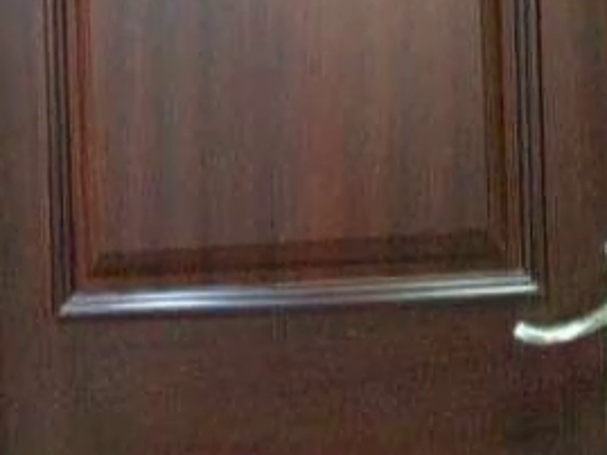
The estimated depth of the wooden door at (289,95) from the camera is 680 mm.
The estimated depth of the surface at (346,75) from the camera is 676 mm.
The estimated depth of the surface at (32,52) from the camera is 700 mm.
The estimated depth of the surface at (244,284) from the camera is 682 mm.
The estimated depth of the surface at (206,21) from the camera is 687 mm.
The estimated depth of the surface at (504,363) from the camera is 662 mm.
